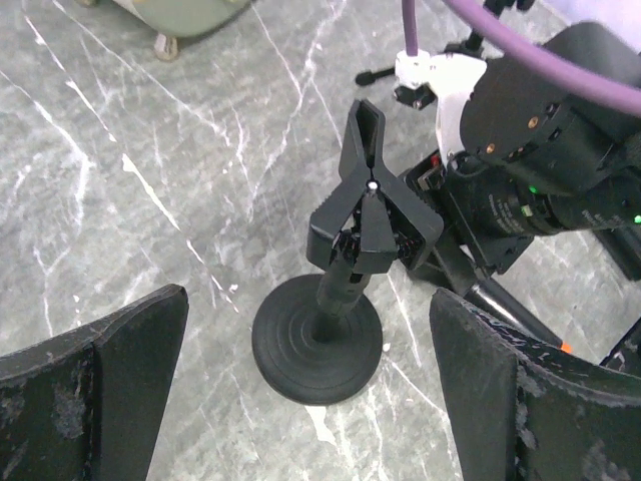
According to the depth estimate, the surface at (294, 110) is 18.6 inches from the camera.
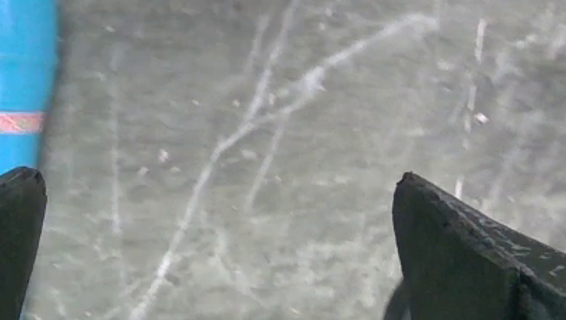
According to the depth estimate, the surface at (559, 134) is 17.0 inches from the camera.
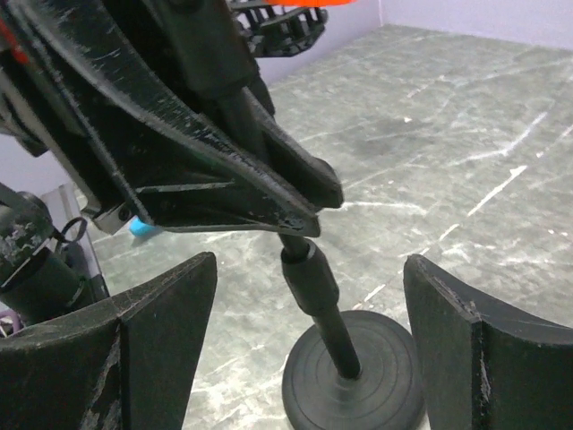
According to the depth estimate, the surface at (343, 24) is 31.8 inches from the camera.
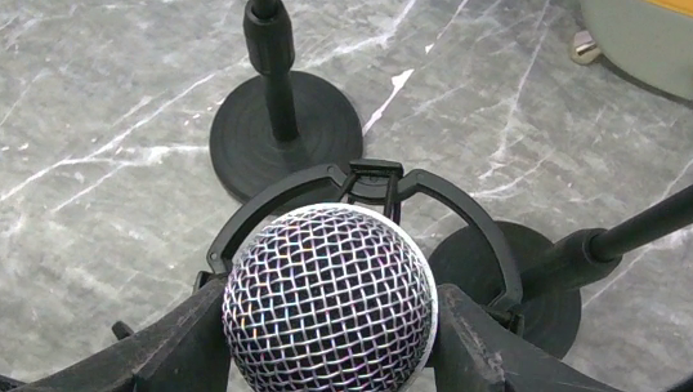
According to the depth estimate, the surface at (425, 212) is 15.8 inches from the camera.
